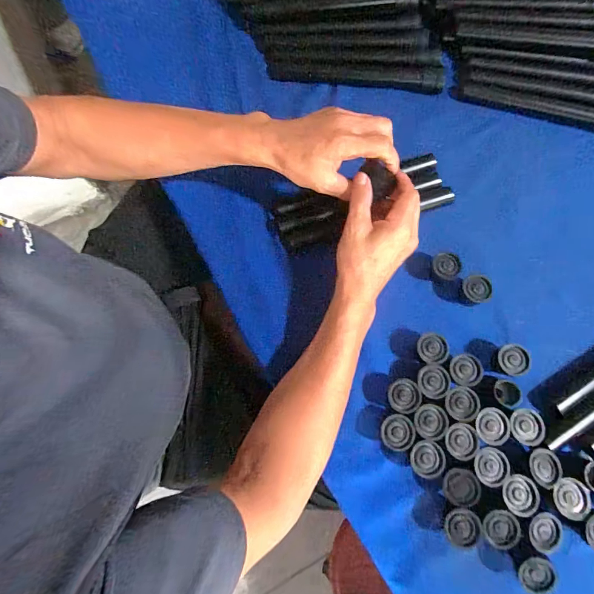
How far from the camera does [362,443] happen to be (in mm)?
406

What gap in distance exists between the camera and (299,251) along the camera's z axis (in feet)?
1.632

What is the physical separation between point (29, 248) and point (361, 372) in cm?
33.6

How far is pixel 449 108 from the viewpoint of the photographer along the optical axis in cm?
50.6

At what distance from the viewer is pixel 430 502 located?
1.199ft

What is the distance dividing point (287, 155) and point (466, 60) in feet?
1.152

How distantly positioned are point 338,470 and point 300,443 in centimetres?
9.5

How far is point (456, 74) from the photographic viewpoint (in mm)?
500

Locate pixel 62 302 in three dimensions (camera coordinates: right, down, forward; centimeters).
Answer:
(-18.5, 0.4, 31.1)

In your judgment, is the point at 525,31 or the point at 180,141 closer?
the point at 180,141

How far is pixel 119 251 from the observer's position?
528 mm

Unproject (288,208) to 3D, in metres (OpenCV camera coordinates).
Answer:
(-0.008, -0.116, 0.472)

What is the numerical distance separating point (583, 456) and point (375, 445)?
0.216m

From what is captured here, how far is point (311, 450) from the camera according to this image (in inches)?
13.66

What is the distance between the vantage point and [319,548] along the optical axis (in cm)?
97.0

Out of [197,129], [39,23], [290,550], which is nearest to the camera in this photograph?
[197,129]

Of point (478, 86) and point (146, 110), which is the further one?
point (478, 86)

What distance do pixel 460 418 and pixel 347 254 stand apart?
0.211 metres

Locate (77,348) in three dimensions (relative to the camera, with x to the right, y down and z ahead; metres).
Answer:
(-0.169, 0.040, 0.305)

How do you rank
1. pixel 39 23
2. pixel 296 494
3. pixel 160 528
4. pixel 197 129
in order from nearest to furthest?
1. pixel 160 528
2. pixel 296 494
3. pixel 197 129
4. pixel 39 23

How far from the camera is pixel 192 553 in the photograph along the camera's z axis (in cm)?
26.6

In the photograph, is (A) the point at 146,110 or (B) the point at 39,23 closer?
(A) the point at 146,110

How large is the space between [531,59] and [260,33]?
409 millimetres
